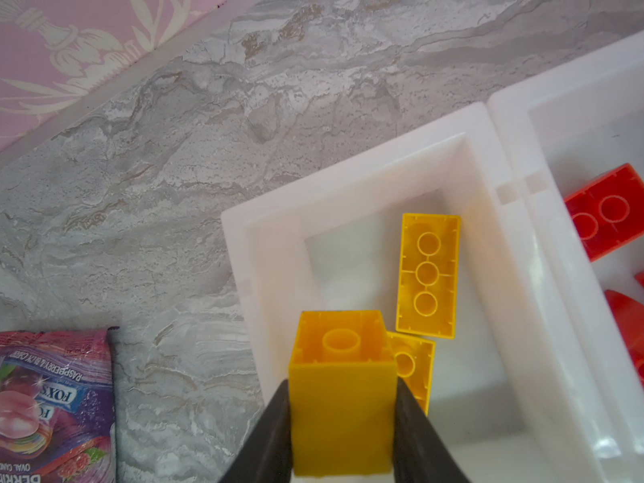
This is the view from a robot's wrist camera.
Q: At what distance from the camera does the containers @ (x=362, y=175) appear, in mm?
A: 111 mm or so.
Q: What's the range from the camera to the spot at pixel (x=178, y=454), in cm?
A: The camera is 22.4 cm from the spot at pixel (x=178, y=454).
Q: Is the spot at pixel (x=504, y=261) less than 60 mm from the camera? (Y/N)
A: N.
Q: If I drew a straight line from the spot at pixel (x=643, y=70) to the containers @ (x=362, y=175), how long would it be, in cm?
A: It comes to 10.6 cm.
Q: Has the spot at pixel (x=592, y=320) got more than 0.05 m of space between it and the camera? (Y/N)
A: Y.
